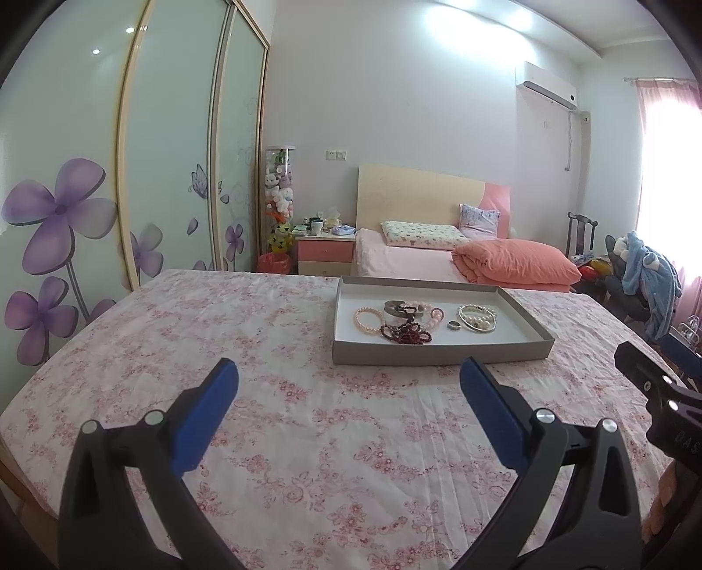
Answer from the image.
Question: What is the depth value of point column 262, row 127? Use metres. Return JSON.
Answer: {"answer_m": 2.01}

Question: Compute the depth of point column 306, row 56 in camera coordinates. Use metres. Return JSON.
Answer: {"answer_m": 1.75}

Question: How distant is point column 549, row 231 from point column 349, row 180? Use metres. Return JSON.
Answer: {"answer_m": 2.29}

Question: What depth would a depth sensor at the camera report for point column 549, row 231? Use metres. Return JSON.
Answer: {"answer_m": 2.41}

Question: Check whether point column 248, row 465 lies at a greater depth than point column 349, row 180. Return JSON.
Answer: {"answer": false}

